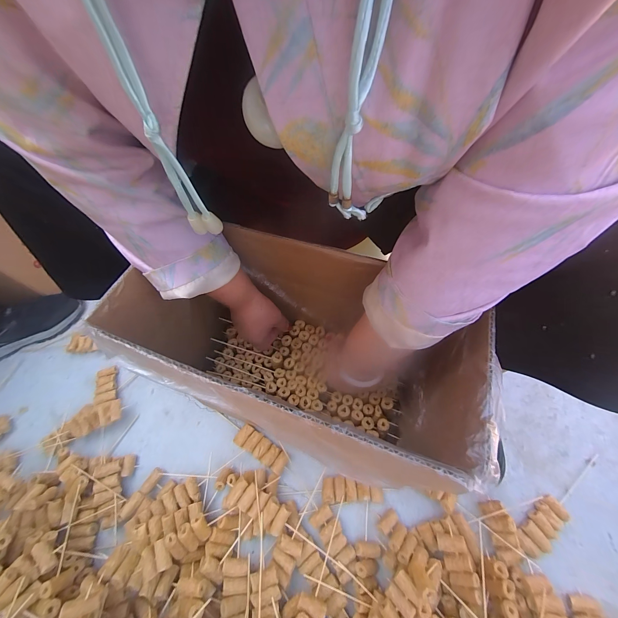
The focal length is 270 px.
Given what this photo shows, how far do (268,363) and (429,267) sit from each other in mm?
375

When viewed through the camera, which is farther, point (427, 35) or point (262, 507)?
point (262, 507)

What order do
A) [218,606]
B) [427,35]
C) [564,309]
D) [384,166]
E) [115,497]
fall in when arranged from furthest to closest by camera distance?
[115,497] → [218,606] → [564,309] → [384,166] → [427,35]

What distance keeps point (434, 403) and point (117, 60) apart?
388 mm

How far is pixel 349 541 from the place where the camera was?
43.8cm

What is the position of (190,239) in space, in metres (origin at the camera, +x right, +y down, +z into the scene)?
(-0.126, -0.074, 0.286)

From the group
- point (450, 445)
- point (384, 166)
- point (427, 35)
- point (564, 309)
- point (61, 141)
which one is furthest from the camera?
point (564, 309)

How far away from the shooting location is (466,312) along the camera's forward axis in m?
0.214

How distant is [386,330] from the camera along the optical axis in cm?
26.0

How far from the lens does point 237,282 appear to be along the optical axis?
0.350 metres

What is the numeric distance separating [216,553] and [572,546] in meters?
0.558

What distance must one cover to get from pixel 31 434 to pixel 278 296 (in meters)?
0.590

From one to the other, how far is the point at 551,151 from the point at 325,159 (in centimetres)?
11.2

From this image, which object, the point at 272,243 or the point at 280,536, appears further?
the point at 280,536

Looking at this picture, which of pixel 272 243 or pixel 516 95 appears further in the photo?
pixel 272 243

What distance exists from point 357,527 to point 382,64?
22.83 inches

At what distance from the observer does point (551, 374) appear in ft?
0.981

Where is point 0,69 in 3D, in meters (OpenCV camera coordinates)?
(-0.174, -0.135, 0.152)

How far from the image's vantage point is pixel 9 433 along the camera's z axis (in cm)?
54.8

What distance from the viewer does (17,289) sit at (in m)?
0.613

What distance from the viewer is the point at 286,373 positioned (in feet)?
1.536

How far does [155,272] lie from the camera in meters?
0.300

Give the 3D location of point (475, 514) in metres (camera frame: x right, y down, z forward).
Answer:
(0.273, 0.338, 0.443)
